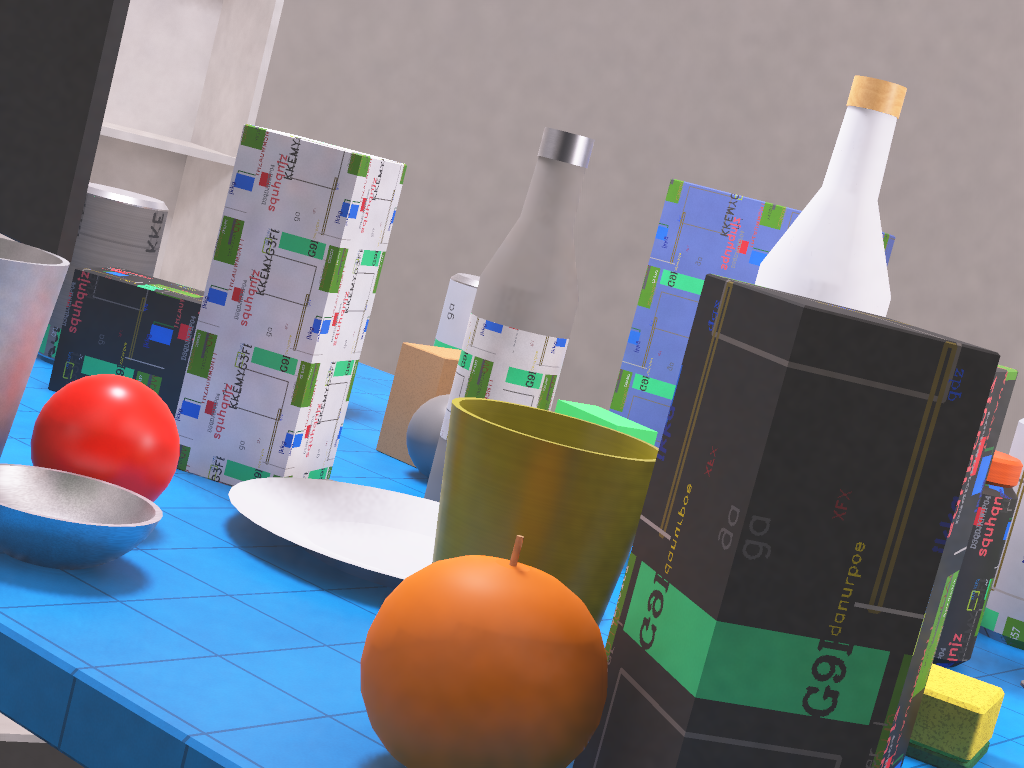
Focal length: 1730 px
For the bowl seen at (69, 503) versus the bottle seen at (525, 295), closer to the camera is the bowl.
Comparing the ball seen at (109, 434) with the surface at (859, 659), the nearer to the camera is the surface at (859, 659).
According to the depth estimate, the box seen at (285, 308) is 920 mm from the camera.
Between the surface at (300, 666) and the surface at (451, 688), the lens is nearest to the surface at (451, 688).
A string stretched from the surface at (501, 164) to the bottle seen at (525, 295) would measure 3169 mm.
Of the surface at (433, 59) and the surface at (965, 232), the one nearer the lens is the surface at (433, 59).
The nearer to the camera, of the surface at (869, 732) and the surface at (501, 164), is the surface at (869, 732).
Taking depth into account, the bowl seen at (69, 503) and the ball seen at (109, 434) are 35 mm apart.
